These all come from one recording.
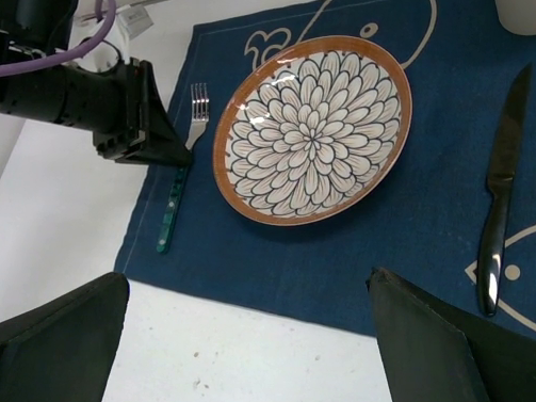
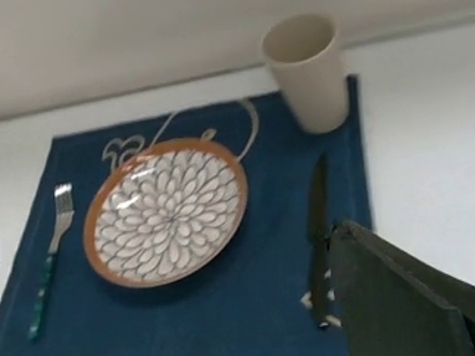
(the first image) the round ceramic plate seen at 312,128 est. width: 0.20 meters
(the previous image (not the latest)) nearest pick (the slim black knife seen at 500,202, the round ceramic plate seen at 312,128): the slim black knife
